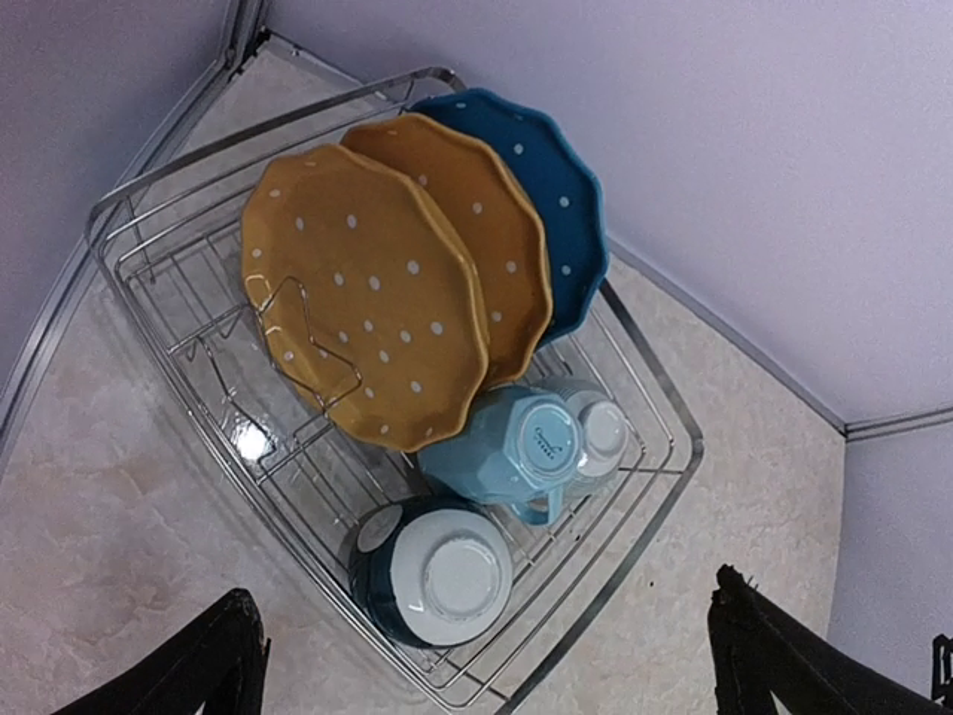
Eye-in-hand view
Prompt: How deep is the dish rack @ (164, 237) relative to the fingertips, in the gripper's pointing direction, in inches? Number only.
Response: 11.7

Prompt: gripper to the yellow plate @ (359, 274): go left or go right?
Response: left

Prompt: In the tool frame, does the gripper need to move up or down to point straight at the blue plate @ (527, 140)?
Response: up

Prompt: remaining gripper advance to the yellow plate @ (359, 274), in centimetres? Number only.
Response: 22.2

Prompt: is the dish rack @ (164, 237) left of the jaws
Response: yes

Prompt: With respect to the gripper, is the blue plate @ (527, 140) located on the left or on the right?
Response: right

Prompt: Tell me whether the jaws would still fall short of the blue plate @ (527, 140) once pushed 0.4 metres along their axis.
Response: no

